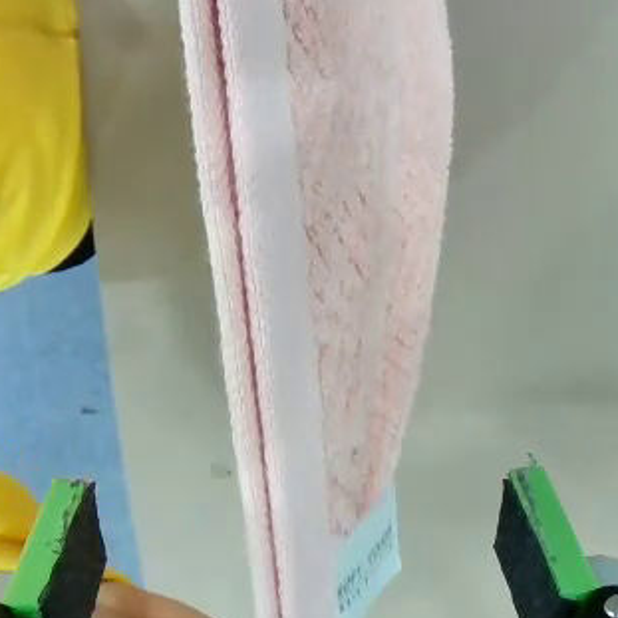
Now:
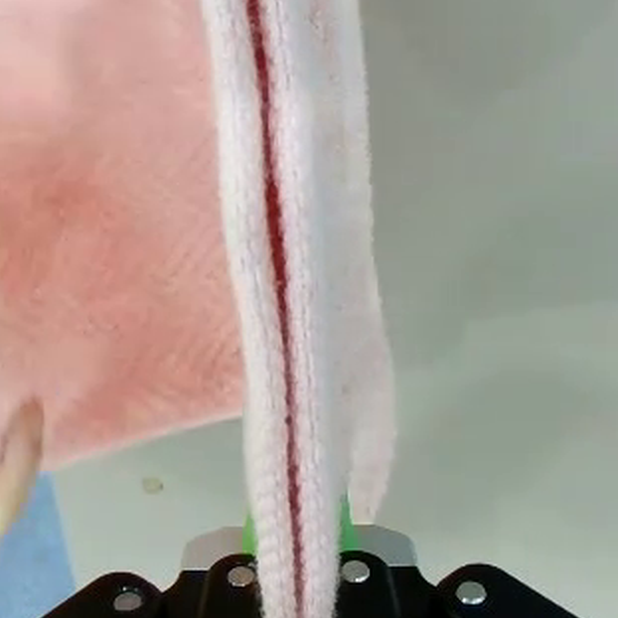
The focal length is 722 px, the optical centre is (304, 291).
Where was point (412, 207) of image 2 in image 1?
[472, 213]
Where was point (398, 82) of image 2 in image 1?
[459, 95]
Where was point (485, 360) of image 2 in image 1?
[539, 358]
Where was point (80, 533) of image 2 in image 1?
[149, 517]
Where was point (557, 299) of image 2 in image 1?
[607, 301]
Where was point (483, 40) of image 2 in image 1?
[539, 56]
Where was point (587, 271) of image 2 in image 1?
out of view
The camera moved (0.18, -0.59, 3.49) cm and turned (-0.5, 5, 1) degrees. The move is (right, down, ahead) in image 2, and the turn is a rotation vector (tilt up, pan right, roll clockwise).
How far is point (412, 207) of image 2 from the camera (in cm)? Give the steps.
Match in image 1: (472, 213)
Lens distortion: small
With the camera's turn undone = (472, 213) rotated by (0.5, -5, -1) degrees = (405, 206)
Shift in x = 405 - 412 = -7 px, too small to triangulate
Estimated depth ≈ 48.5 cm
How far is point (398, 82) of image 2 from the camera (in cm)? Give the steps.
Match in image 1: (459, 95)
Lens distortion: too large to triangulate
Estimated depth ≈ 46.6 cm
